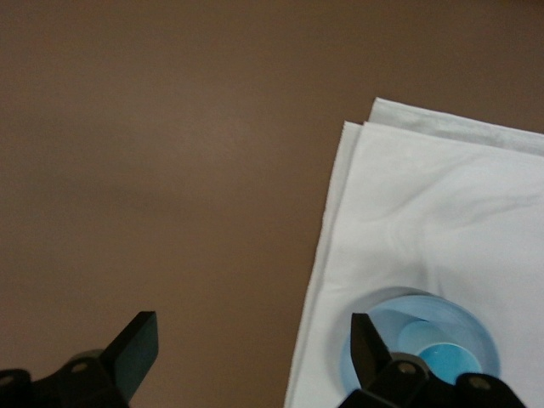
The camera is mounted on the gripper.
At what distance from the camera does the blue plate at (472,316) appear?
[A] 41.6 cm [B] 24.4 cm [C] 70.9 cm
A

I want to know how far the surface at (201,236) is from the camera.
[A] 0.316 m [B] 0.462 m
B

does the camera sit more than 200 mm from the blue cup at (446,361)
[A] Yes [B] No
A

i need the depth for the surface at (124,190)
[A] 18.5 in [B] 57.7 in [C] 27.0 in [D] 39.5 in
A

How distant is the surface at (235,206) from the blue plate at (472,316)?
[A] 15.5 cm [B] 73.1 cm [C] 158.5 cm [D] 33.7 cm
D

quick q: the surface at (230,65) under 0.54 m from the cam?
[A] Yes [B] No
A

